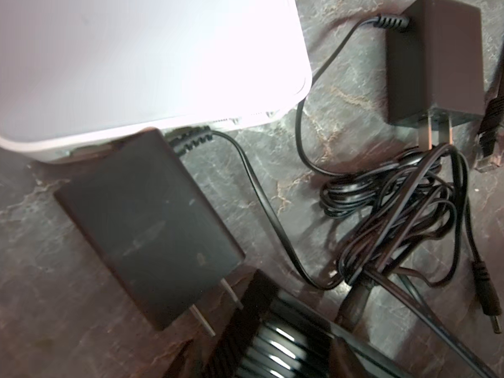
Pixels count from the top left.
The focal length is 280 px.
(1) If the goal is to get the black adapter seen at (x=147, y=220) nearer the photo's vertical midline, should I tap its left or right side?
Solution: left
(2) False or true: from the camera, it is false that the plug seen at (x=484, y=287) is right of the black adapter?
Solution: false
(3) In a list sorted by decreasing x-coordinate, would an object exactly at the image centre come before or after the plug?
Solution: after
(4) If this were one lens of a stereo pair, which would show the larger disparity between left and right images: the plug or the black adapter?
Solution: the black adapter
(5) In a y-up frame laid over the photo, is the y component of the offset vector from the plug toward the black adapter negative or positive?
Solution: positive
